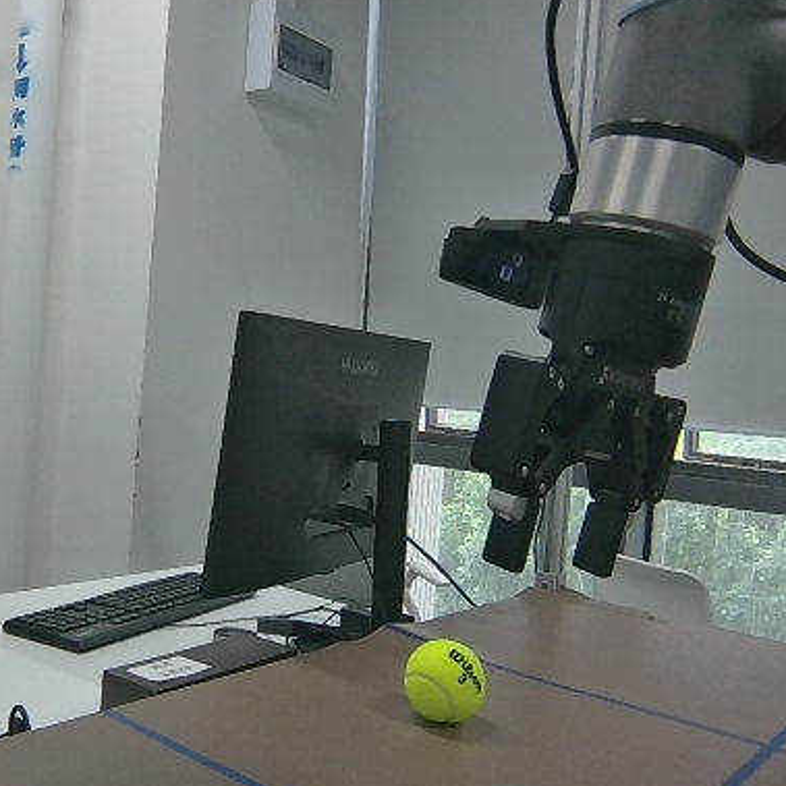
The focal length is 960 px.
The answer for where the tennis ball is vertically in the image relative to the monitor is down.
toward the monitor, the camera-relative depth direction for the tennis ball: farther
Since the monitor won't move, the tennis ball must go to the left in the image to meet it.
